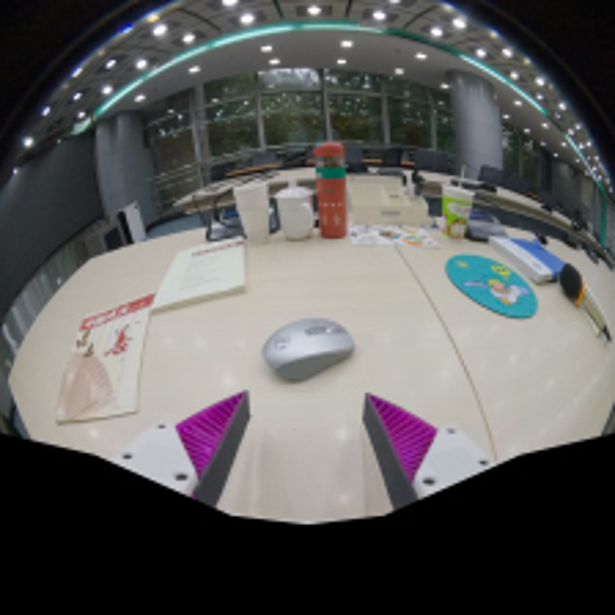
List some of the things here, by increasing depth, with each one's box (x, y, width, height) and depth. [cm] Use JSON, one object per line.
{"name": "silver computer mouse", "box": [264, 318, 90, 64], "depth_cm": 23.7}
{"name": "teal round mouse pad", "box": [445, 255, 93, 63], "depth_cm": 34.5}
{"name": "red bottle", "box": [313, 143, 33, 96], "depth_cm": 42.9}
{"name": "green and white cup", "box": [442, 184, 33, 55], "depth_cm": 44.4}
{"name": "white notebook", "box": [151, 239, 93, 71], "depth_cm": 44.8}
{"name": "white paper cup", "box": [233, 184, 36, 60], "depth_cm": 47.6}
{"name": "white mug", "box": [275, 181, 41, 58], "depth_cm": 47.7}
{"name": "sticker sheet", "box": [349, 225, 90, 25], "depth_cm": 54.8}
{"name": "beige box", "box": [346, 176, 82, 49], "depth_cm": 60.8}

